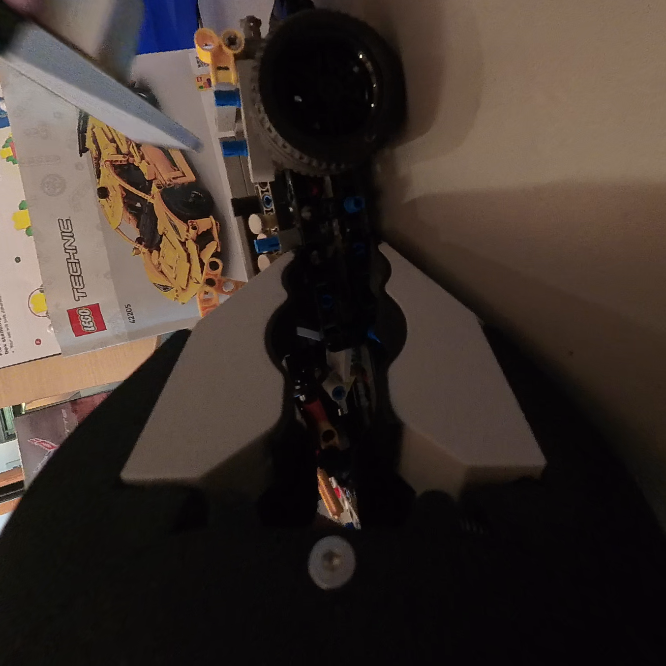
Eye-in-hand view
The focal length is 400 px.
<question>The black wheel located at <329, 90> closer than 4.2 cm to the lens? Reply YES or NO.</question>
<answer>NO</answer>
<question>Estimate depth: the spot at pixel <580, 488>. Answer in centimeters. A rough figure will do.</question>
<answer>Around 6 cm</answer>
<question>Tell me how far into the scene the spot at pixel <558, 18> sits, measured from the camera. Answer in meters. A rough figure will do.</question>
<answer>Around 0.06 m</answer>
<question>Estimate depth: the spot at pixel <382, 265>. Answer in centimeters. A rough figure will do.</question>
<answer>Around 12 cm</answer>
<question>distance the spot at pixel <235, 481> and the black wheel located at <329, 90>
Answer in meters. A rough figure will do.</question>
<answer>Around 0.10 m</answer>
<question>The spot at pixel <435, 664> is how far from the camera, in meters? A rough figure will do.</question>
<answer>Around 0.05 m</answer>
